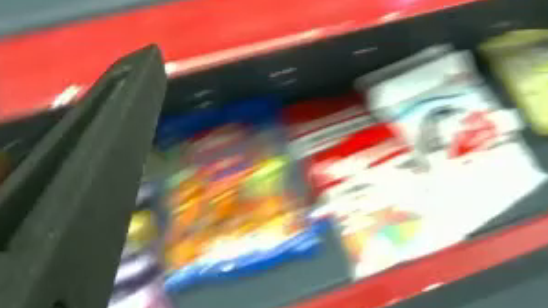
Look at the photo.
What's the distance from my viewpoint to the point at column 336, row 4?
Roughly 365 millimetres.
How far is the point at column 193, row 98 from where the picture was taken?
Roughly 803 millimetres.
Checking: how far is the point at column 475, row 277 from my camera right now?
Roughly 1061 millimetres.
